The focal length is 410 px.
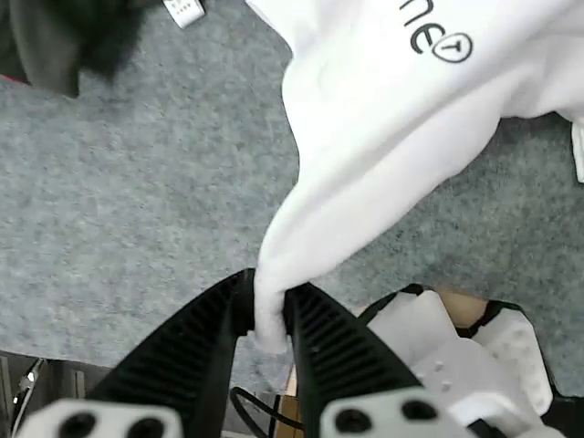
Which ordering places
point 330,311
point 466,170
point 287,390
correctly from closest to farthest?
point 330,311 → point 466,170 → point 287,390

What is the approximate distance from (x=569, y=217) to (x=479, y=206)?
0.138 ft

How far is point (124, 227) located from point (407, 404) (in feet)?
0.658

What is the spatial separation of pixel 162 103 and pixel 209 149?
0.033 meters

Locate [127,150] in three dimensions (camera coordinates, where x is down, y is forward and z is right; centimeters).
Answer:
(-3.5, 22.4, -8.3)

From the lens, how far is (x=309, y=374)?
0.089m

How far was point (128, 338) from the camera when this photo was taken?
26.3 cm

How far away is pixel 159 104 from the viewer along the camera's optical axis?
21.4cm

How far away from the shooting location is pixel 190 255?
238mm

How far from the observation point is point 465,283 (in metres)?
0.219

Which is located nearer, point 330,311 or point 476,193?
point 330,311

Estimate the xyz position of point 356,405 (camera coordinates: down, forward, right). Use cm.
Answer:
(3.4, 7.4, 1.3)

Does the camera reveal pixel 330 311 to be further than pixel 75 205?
No

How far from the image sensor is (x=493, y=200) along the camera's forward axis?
205mm

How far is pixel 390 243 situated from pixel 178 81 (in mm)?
136

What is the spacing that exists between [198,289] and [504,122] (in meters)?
0.183

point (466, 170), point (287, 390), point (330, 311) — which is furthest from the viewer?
point (287, 390)

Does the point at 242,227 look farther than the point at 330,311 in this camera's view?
Yes

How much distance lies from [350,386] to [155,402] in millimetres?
38

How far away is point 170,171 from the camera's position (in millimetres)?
225

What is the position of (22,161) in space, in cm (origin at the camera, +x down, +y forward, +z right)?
(-3.0, 23.5, -14.6)

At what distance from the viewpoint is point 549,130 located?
192 millimetres

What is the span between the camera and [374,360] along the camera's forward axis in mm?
91
